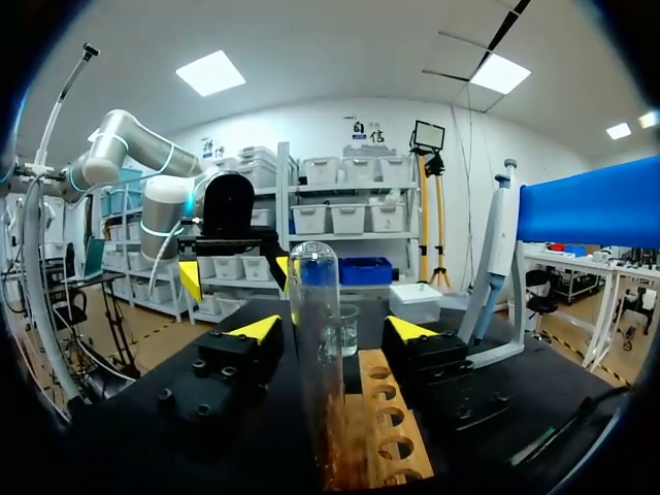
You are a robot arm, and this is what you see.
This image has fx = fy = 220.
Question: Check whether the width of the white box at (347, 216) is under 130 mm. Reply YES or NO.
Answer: NO

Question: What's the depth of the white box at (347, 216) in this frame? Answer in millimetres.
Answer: 1705

